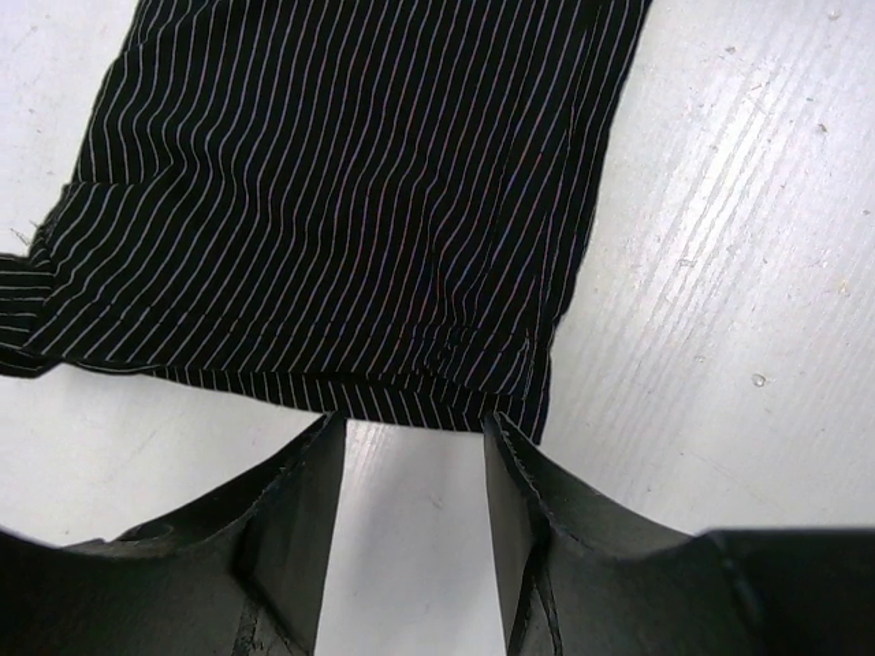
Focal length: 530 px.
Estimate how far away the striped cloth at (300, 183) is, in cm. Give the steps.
Physical size ~ 17.4 cm
Edges: (79, 156), (590, 220)
Apparent size = sqrt((590 - 79)**2 + (220 - 156)**2) = 515 px
Depth = focal length * physical size / apparent size = 530 * 17.4 / 515 = 17.9 cm
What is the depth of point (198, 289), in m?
0.180
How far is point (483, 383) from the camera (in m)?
0.185
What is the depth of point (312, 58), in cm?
18.0
